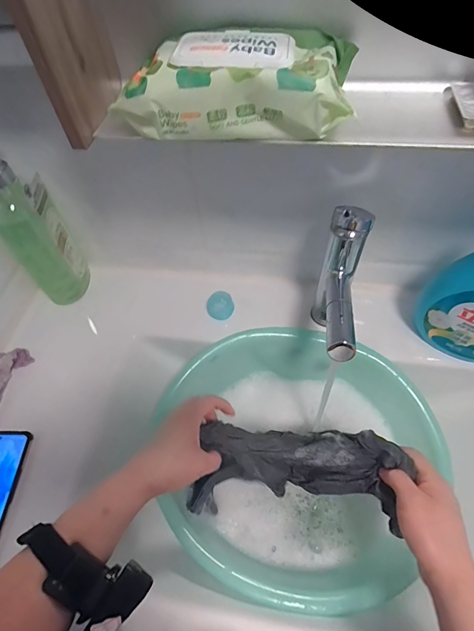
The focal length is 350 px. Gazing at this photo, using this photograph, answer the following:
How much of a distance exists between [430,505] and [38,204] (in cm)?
58.1

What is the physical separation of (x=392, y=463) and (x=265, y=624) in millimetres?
213

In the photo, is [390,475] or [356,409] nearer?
[390,475]

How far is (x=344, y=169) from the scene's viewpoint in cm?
42.2

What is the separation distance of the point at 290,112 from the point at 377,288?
0.398m

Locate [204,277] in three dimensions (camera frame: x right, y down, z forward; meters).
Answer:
(-0.061, -0.071, 0.658)

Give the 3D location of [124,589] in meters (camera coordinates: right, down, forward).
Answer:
(-0.097, 0.237, 0.305)

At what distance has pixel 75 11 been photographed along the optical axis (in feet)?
0.942

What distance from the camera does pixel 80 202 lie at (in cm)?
57.9

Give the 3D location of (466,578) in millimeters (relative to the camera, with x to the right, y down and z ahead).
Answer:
(191, 220, 295)

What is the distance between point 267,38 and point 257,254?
0.333 m

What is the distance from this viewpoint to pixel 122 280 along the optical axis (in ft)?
2.265

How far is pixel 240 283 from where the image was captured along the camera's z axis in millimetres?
640

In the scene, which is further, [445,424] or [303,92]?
[445,424]

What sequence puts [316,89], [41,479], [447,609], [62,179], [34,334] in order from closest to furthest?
[316,89], [447,609], [41,479], [62,179], [34,334]

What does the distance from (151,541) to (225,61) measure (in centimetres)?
54.6

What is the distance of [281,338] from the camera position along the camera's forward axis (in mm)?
536

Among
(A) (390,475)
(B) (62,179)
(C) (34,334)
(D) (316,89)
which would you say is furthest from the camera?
(C) (34,334)

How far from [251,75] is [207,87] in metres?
0.034

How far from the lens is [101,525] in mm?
305

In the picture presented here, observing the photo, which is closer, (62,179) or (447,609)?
(447,609)

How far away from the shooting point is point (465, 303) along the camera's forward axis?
443mm

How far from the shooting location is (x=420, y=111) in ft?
1.057
